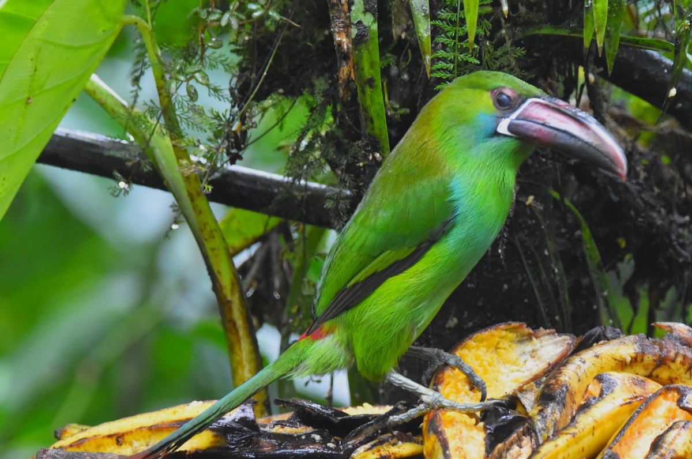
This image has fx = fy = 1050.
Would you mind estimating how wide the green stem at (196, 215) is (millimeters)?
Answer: roughly 16 mm
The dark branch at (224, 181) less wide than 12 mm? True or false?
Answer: false
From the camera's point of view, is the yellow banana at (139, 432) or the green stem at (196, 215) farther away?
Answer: the green stem
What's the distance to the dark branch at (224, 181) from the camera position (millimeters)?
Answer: roughly 712 mm
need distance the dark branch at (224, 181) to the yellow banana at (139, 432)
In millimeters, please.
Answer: roughly 226 mm
